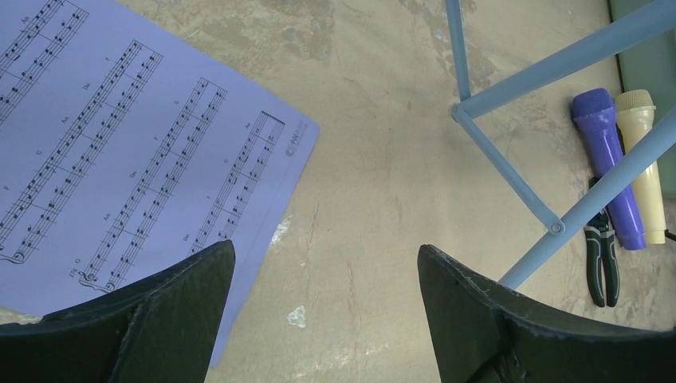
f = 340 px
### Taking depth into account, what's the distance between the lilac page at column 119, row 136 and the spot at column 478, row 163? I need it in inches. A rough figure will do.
14

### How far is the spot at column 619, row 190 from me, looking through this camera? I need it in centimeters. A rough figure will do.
21

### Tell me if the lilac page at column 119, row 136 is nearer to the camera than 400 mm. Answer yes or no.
yes

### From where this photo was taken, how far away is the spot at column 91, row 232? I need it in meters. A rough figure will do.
0.22

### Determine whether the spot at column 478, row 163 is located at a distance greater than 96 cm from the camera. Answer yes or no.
no

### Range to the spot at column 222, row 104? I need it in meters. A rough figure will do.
0.28

